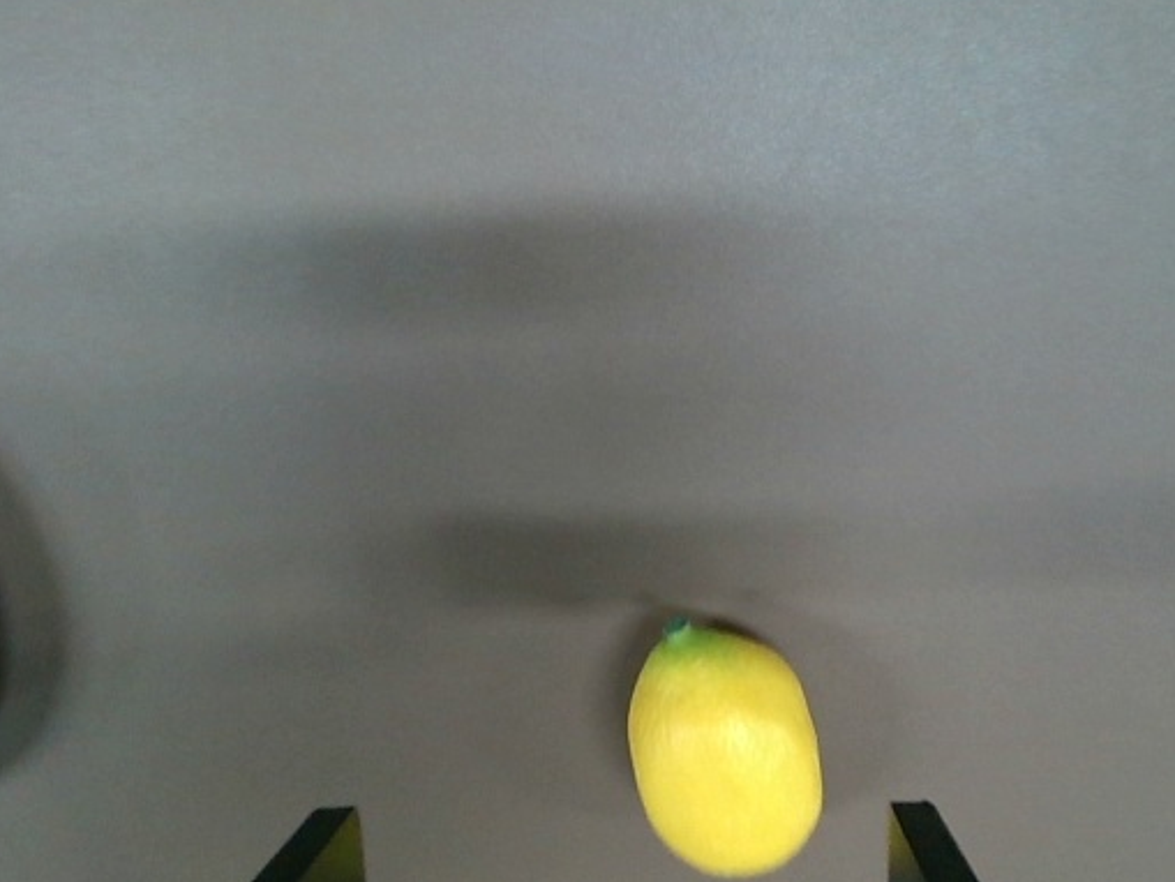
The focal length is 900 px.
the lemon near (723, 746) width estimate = 58 millimeters
